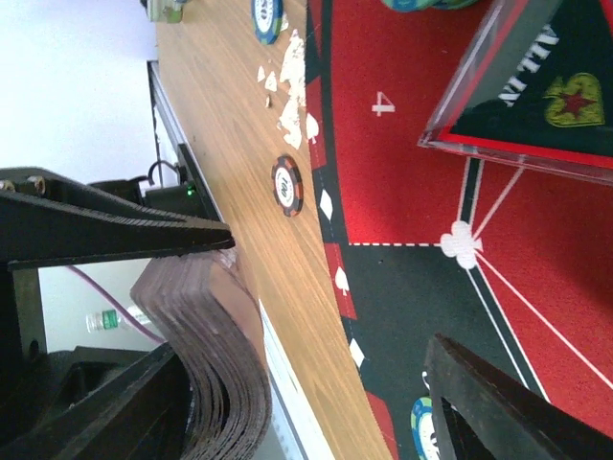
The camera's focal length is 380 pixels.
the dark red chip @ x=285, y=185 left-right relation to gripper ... left
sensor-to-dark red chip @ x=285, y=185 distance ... 10in
